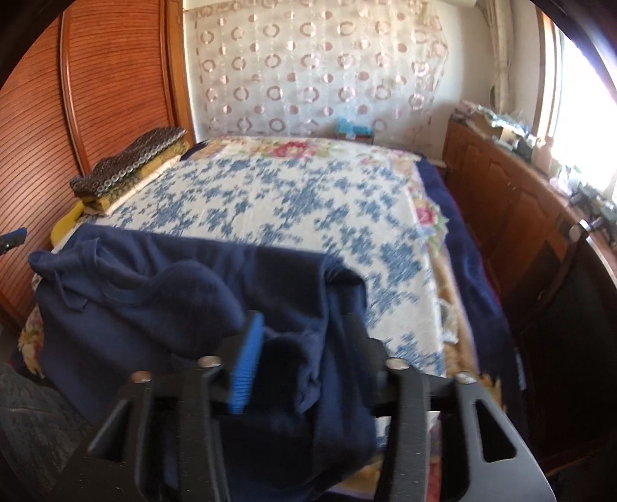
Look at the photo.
<question>What distance is pixel x=333, y=96 from the camera at? Tell me briefly.</question>
<answer>Pixel x=333, y=96 lies at roughly 170.6 cm from the camera.</answer>
<question>Estimate depth: pixel x=479, y=212. Use a full sentence.</question>
<answer>The distance between the camera and pixel x=479, y=212 comes out to 123.9 cm.</answer>
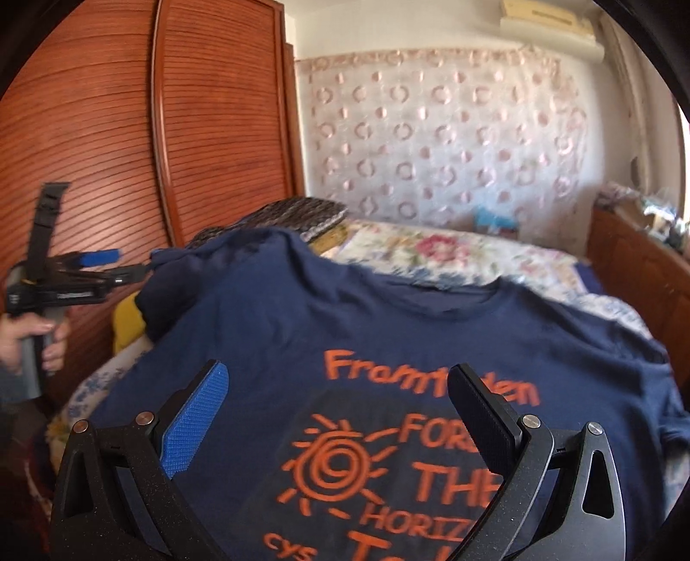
<question>What distance is pixel x=428, y=495 from the camera at? Tell me briefly.</question>
<answer>Pixel x=428, y=495 lies at roughly 11.5 cm from the camera.</answer>
<question>Estimate depth: pixel x=281, y=160. Use a full sentence.</question>
<answer>The distance between the camera and pixel x=281, y=160 comes out to 119.0 cm.</answer>
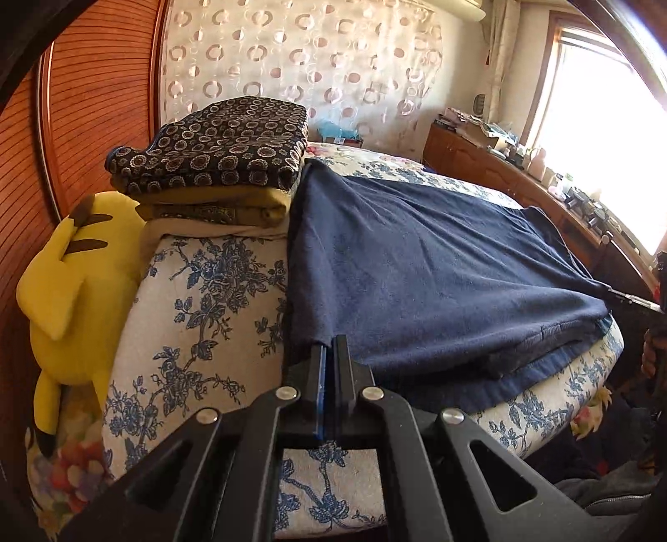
<question>What distance is pixel x=444, y=134 from the camera at? Tell me briefly.</question>
<answer>Pixel x=444, y=134 lies at roughly 180.4 cm from the camera.</answer>
<question>Estimate depth: pixel x=274, y=300. Use a full sentence.</question>
<answer>The distance between the camera and pixel x=274, y=300 comes out to 18.1 cm.</answer>
